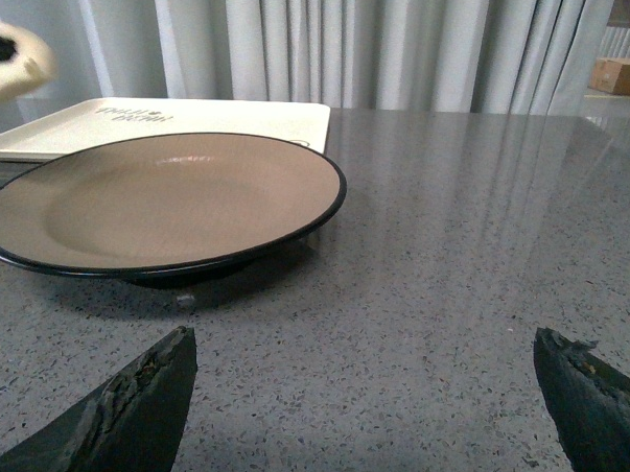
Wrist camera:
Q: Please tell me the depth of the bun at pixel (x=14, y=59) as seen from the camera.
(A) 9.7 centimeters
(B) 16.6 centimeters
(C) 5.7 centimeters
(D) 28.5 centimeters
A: (D)
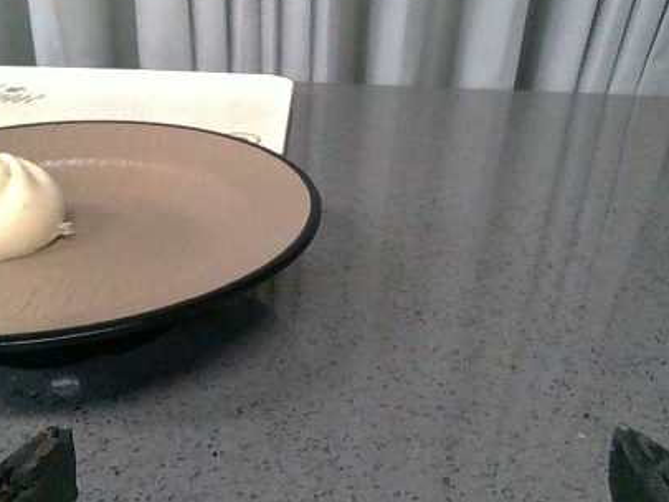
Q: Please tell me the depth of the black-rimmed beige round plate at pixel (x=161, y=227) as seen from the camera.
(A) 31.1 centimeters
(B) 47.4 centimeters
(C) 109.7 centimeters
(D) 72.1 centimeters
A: (A)
